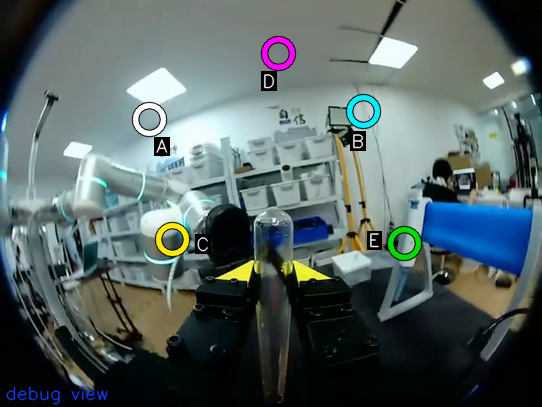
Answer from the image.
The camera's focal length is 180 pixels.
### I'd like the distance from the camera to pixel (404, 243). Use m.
From the lens, pixel (404, 243) is about 0.24m away.

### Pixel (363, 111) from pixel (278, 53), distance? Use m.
Pixel (363, 111) and pixel (278, 53) are 1.52m apart.

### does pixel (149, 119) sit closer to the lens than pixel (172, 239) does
no

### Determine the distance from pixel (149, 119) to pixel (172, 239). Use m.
In the real scene, pixel (149, 119) and pixel (172, 239) are separated by 2.99m, point to point.

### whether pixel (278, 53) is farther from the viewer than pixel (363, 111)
no

